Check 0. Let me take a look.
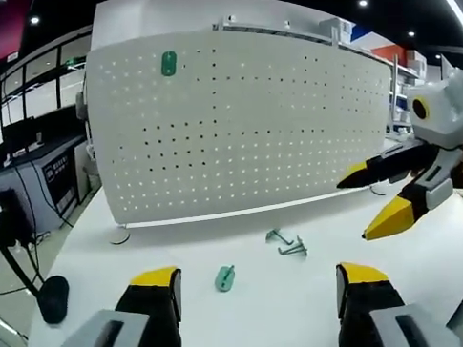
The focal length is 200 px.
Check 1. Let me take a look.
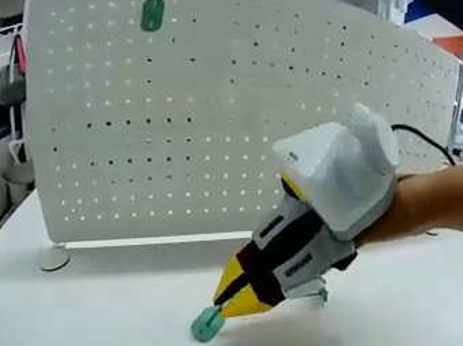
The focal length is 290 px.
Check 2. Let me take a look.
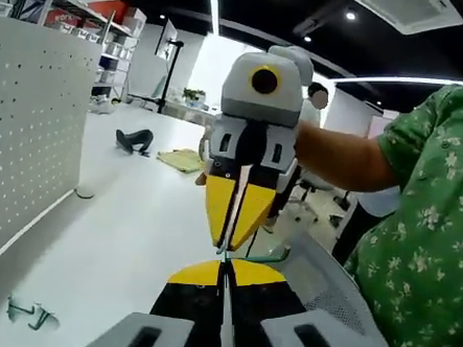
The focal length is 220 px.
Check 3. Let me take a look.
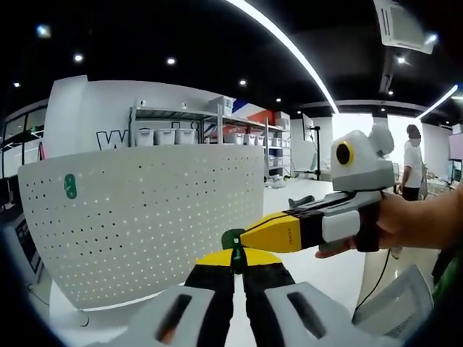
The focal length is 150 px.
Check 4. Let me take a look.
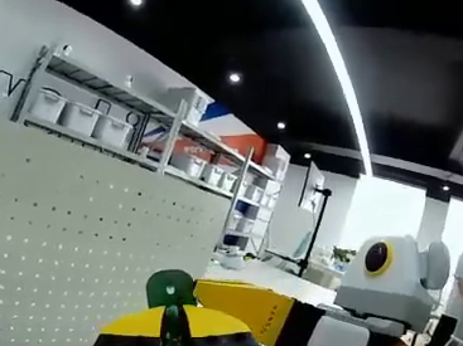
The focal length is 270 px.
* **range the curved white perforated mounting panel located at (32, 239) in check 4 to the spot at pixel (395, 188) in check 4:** 608.8 cm
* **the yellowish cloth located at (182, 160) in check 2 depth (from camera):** 96.0 cm
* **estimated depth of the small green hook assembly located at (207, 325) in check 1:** 25.5 cm
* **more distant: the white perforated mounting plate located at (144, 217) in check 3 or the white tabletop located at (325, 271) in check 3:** the white tabletop
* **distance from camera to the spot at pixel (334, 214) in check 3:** 9.3 cm
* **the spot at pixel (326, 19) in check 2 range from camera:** 273.0 cm
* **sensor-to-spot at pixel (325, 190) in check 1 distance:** 16.7 cm
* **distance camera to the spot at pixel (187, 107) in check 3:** 276.4 cm
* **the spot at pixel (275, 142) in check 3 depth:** 408.0 cm
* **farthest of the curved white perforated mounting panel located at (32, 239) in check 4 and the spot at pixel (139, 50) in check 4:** the spot at pixel (139, 50) in check 4
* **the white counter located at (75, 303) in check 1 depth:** 27.6 cm
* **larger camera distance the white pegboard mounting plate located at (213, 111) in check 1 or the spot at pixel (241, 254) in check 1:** the white pegboard mounting plate located at (213, 111) in check 1
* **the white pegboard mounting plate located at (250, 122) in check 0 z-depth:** 36.8 cm
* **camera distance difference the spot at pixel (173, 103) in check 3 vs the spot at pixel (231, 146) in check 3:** 212.0 cm
